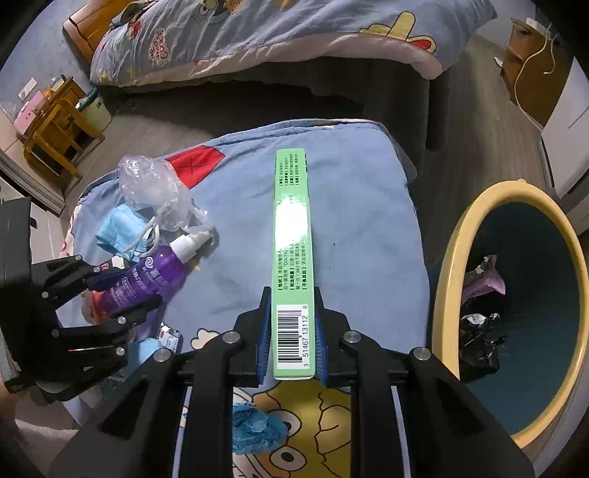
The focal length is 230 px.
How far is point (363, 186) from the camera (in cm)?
18.4
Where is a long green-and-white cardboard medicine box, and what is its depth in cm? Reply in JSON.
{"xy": [292, 235], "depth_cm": 10.8}
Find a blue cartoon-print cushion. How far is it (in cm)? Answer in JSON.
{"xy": [368, 205], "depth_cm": 17.7}
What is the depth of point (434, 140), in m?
0.34
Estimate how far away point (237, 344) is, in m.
0.07
